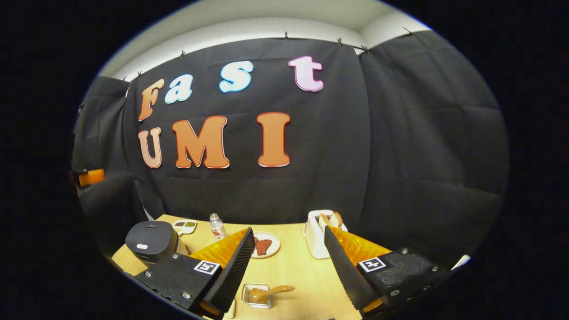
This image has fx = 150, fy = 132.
Prompt: If I'm looking through this camera, how far away is the plate at [275, 245]? Answer in cm. Return JSON.
Response: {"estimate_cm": 56.4}

Prompt: Which is further into the scene, pixel [297, 109] or the bottle at [216, 226]? Return JSON.
Response: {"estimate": "pixel [297, 109]"}

Prompt: If I'm looking through this camera, how far away is pixel [173, 162]? Answer in cm. Return JSON.
Response: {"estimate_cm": 75.2}

Prompt: Distance of the divided dish at [184, 226] from the lens? Answer in cm. Return JSON.
Response: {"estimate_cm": 67.2}

Prompt: How much more remote from the camera is pixel [194, 246] than pixel [228, 253]? Answer in cm. Return JSON.
Response: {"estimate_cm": 43.2}

Prompt: How much distance lies between pixel [228, 253] and the plate at [275, 245], point to point? Answer in cm. Return JSON.
Response: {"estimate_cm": 59.5}

Prompt: The divided dish at [184, 226] to the bottle at [216, 226], how far? Answer in cm. Return JSON.
Response: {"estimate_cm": 36.2}

Prompt: What's the as-the-crow-flies distance from pixel [173, 162] to the toaster at [319, 238]? Answer in cm. Return JSON.
Response: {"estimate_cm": 93.3}

